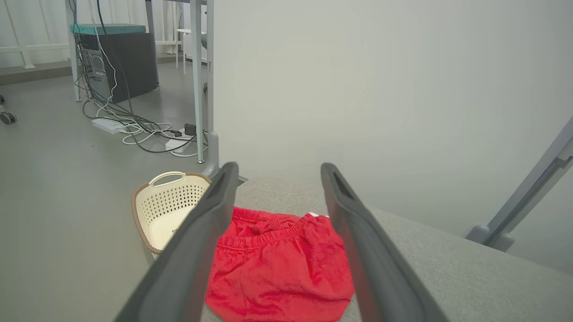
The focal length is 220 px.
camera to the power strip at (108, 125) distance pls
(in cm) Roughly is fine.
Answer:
128 centimetres
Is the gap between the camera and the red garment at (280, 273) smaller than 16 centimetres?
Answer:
no
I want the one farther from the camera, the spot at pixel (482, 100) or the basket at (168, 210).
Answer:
the basket at (168, 210)
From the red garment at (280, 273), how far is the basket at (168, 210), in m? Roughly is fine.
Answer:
0.66 metres
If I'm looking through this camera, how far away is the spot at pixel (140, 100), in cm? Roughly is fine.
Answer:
172 centimetres
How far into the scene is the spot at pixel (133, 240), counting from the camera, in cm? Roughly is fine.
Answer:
70 centimetres
